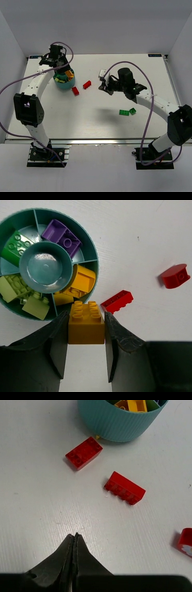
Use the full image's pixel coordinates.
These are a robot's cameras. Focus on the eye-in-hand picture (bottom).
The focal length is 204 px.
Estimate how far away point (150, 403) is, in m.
0.32
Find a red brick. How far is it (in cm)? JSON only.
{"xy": [84, 452], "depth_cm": 35.3}
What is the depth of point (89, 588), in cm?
3.3
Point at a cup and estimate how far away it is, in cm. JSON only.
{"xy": [114, 420], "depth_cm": 31.8}
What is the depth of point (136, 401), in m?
0.32
